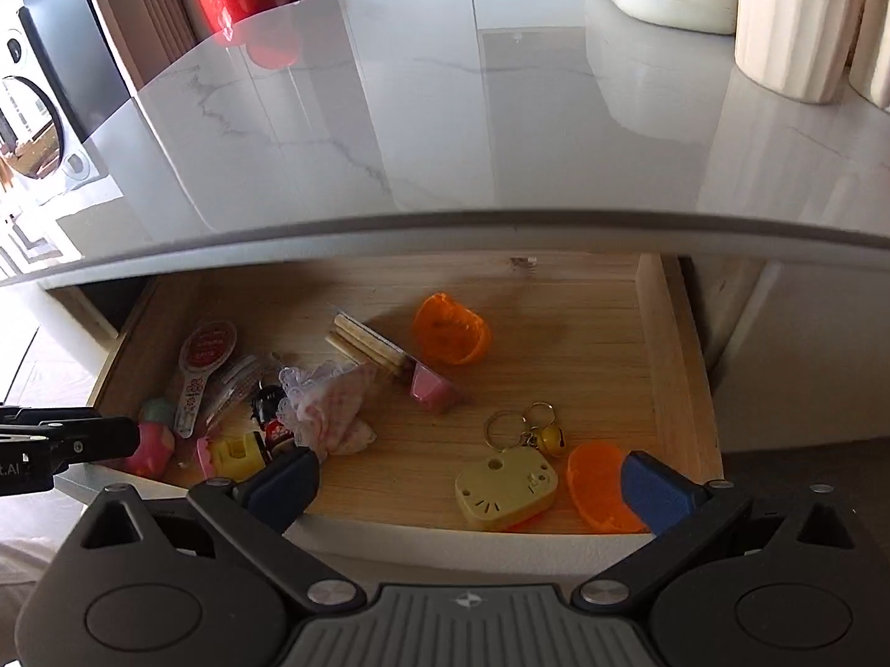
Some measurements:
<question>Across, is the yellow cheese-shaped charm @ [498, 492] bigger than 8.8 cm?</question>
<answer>no</answer>
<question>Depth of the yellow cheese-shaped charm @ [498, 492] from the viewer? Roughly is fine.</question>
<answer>approx. 26 cm</answer>
